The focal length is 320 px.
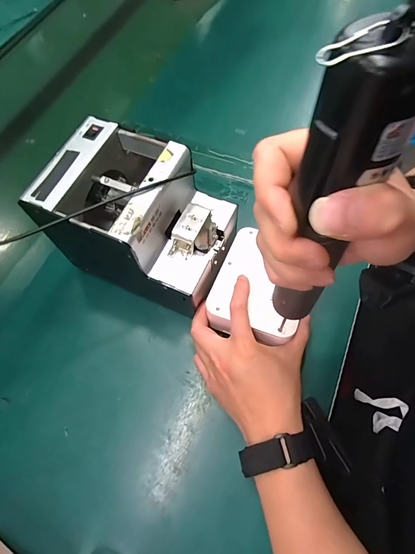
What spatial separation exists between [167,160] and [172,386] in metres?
0.244

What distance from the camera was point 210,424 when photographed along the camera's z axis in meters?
0.348

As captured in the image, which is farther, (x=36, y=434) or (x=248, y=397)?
(x=36, y=434)

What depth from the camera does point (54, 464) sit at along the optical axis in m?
0.340

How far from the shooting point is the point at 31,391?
14.79 inches

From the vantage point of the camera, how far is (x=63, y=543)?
12.12 inches

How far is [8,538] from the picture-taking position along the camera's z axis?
12.17 inches

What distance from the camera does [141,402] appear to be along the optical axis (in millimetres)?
364

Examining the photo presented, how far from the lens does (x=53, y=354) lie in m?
0.393

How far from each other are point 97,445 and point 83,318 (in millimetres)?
147

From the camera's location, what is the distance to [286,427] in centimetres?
28.6

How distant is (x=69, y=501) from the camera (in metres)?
0.324

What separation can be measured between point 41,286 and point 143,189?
0.732 feet

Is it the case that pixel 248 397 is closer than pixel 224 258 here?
Yes

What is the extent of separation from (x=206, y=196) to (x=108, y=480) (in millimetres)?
323

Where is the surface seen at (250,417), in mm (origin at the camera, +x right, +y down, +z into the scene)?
(40, 132, 302)

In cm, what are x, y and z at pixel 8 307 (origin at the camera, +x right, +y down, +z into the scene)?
(-26.6, 4.0, 43.1)

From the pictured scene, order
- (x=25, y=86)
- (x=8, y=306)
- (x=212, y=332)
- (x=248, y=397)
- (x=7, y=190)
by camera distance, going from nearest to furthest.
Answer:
(x=248, y=397), (x=212, y=332), (x=8, y=306), (x=7, y=190), (x=25, y=86)

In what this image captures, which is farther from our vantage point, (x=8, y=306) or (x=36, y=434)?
(x=8, y=306)

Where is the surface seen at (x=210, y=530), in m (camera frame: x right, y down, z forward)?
(0.003, 0.248, 0.316)

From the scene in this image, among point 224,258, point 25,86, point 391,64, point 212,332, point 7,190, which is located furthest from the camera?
point 25,86

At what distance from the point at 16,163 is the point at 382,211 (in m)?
0.638

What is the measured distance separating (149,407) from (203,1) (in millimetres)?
871
